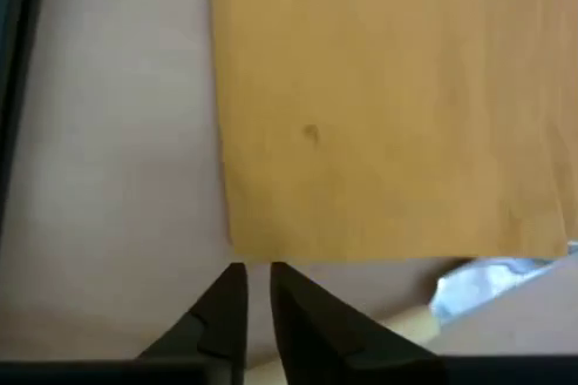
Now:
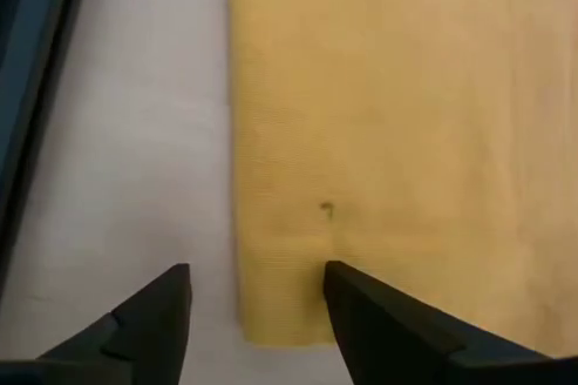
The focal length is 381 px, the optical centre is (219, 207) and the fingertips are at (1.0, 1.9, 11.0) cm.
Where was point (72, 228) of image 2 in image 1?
[63, 162]
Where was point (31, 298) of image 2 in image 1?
[31, 228]
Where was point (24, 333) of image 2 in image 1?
[28, 261]
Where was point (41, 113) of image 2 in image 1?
[20, 65]
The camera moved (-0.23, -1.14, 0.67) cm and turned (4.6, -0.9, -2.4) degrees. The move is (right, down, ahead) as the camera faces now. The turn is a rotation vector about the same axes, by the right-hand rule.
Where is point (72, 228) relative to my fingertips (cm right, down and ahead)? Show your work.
Same point in image 1: (63, 162)
Lens distortion: small
Without the rotation = (63, 162) rotated by (-4.6, 0.9, 2.4) degrees = (72, 187)
Shift in y = 187 - 228 = -41 px
Pixels from centre = 187 - 207 = -20 px
Depth = (focal length * move down - pixels from centre * move ahead) / shift = (381 * (-1.14) - (-20) * 0.67) / (-41) = (-434.34 - (-13.4)) / (-41) = -420.94 / (-41) = 10.3 cm
Right of the camera = (x - centre x) * depth / focal length = (72 - 219) * 10.3 / 381 = -4.0 cm
Down from the camera = (y - centre y) * depth / focal length = (228 - 207) * 10.3 / 381 = 0.6 cm
From the fingertips = (right, down, depth) - fingertips = (-4.0, 0.6, 10.3) - (1.0, 1.9, 11.0) = (-5.0, -1.3, -0.7) cm
If I closed now, would that point be between the fingertips? maybe
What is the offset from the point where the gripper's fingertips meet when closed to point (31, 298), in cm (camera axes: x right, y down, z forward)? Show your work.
Same point in image 1: (31, 228)
Lens distortion: small
Without the rotation = (31, 228) rotated by (-4.6, 0.9, 2.4) degrees = (36, 251)
Shift in y = 251 - 298 = -47 px
Pixels from centre = 251 - 207 = 44 px
Depth = (focal length * move down - pixels from centre * move ahead) / shift = (381 * (-1.14) - 44 * 0.67) / (-47) = (-434.34 - 29.48) / (-47) = -463.82 / (-47) = 9.9 cm
Right of the camera = (x - centre x) * depth / focal length = (31 - 219) * 9.9 / 381 = -4.9 cm
Down from the camera = (y - centre y) * depth / focal length = (298 - 207) * 9.9 / 381 = 2.4 cm
From the fingertips = (right, down, depth) - fingertips = (-4.9, 2.4, 9.9) - (1.0, 1.9, 11.0) = (-5.9, 0.5, -1.1) cm
If I closed now, would that point be between the fingertips? no
